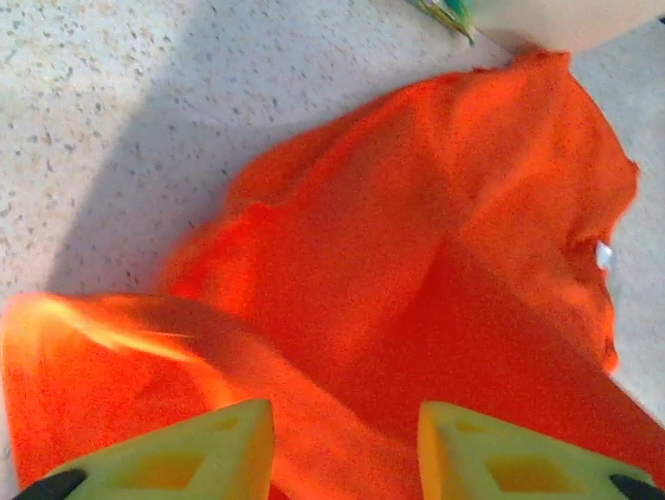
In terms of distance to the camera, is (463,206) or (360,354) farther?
(463,206)

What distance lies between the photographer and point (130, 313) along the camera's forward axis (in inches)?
7.89

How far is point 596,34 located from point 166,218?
0.370m

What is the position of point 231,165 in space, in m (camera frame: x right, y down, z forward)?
(-0.058, -0.048, 0.265)

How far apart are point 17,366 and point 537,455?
0.695ft

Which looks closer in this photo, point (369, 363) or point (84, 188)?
point (84, 188)

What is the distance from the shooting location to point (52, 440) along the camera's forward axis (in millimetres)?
198

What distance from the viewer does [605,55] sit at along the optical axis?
0.503 metres

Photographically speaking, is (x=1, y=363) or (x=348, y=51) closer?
(x=1, y=363)

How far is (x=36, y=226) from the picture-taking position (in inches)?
8.38

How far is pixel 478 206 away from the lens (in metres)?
0.351

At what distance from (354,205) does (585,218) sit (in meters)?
0.266

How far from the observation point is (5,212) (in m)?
0.207

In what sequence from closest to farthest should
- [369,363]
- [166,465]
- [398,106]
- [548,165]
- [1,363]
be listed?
[166,465], [1,363], [369,363], [398,106], [548,165]

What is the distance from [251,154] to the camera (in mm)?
272

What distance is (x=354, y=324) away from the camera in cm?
26.8

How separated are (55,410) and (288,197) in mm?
154

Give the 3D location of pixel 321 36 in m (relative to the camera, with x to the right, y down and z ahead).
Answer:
(-0.007, -0.142, 0.307)

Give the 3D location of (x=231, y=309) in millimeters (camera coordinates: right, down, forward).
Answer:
(-52, 31, 239)

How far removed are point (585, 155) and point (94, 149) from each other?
0.416 metres

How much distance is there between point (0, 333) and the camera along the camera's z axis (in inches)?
7.92

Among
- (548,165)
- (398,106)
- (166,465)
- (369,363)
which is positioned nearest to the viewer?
(166,465)

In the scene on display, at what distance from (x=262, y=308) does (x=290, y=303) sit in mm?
16
